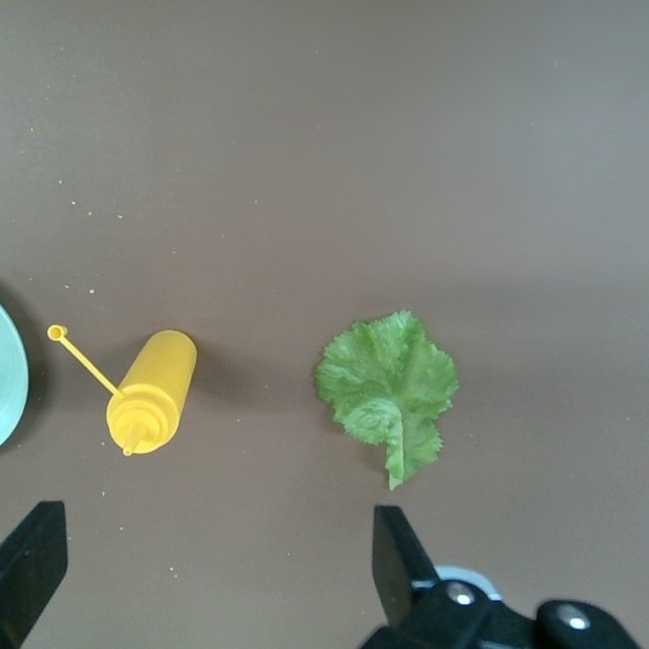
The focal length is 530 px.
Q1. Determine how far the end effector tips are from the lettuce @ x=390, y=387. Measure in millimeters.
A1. 333 mm

